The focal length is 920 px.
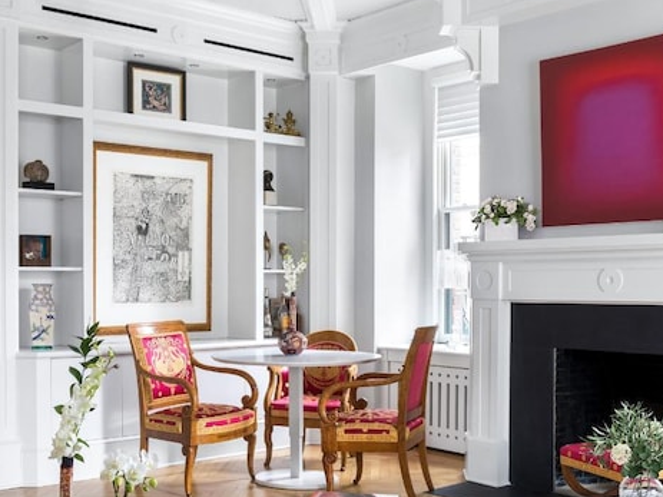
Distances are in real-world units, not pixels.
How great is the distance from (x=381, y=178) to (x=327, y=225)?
0.53 metres

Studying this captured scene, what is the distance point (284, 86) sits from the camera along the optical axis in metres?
7.08

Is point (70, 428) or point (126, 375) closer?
point (70, 428)

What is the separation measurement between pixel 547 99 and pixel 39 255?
125 inches

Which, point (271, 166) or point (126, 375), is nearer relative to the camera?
point (126, 375)

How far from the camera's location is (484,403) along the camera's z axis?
5420 millimetres

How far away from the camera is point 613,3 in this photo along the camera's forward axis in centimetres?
495

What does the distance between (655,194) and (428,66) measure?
8.48 ft

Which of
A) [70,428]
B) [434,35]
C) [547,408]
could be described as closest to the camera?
[70,428]

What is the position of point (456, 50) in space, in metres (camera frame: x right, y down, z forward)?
(0.80, -1.26, 5.95)

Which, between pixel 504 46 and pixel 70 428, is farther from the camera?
pixel 504 46

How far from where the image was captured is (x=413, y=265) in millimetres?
7001

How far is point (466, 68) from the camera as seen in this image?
6688mm

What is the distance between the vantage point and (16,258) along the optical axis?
5399 millimetres

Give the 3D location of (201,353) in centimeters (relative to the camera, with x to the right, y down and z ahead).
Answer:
(-87, 70, 613)

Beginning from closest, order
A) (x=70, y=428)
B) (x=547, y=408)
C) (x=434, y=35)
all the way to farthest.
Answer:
(x=70, y=428)
(x=547, y=408)
(x=434, y=35)

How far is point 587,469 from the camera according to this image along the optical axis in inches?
170

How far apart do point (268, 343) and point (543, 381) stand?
2.09m

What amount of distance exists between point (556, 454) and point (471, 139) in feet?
8.49

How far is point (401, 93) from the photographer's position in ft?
22.8

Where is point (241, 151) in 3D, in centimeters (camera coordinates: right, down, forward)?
(-65, -70, 667)

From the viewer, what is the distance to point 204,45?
630 cm

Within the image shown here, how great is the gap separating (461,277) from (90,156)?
8.88ft
